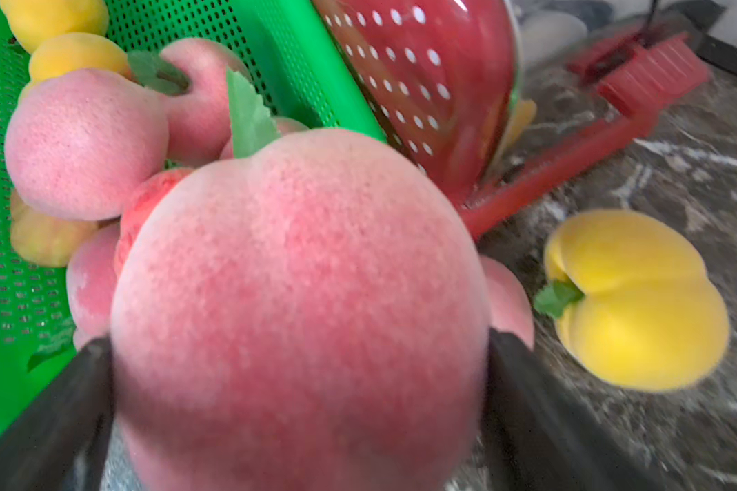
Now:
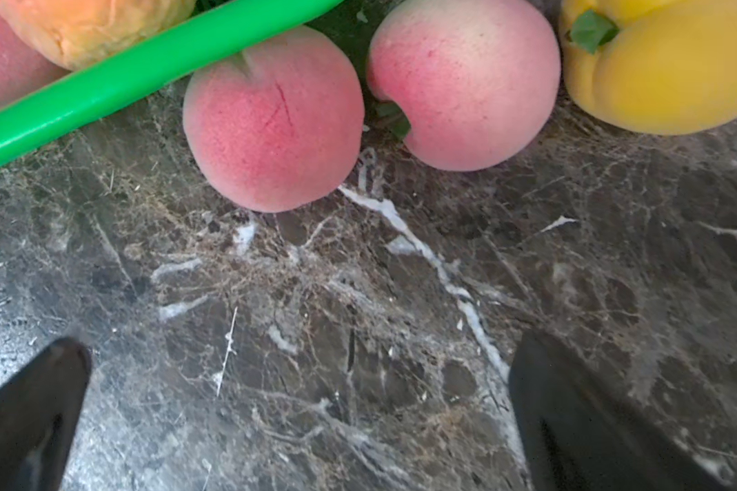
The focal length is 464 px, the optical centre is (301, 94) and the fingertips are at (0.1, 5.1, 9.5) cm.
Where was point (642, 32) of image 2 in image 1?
[596, 306]
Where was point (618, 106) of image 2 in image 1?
[589, 362]
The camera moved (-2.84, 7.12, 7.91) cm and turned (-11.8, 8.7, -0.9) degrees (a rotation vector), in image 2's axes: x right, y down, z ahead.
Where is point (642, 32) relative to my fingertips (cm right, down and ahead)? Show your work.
Same point in image 1: (596, 306)
Lens distortion: small, but non-square pixels can throw off triangulation
Depth by eye ≈ 18.3 cm
Right of the camera ≈ 13.4 cm
Down from the camera ≈ -2.3 cm
Offset = (right, down, depth) - fingertips = (13.4, -2.3, 18.3) - (0.1, 5.1, 9.5) = (13.3, -7.4, 8.8) cm
Would the fingertips close on that exact spot? no
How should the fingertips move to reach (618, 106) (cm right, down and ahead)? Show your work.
Same point in image 1: (589, 362)
Lens distortion: small
Corrected for the turn = (589, 362) rotated by (11.8, -8.7, 0.9) degrees = (477, 236)
Disparity in x = 477 - 618 = -141 px
Pixels from centre = 477 - 301 = 176 px
Depth = (focal length · move right - pixels from centre · move ahead) / disparity = (464 · (-2.84) - 176 · 7.91) / (-141) = (-1317.76 - 1392.16) / (-141) = -2709.92 / (-141) = 19.2 cm
Right of the camera = (x - centre x) · depth / focal length = (618 - 301) · 19.2 / 464 = 13.1 cm
Down from the camera = (y - centre y) · depth / focal length = (106 - 94) · 19.2 / 464 = 0.5 cm
Offset = (right, down, depth) - fingertips = (13.1, 0.5, 19.2) - (0.1, 5.1, 9.5) = (13.0, -4.6, 9.7) cm
Would the fingertips close on that exact spot? no
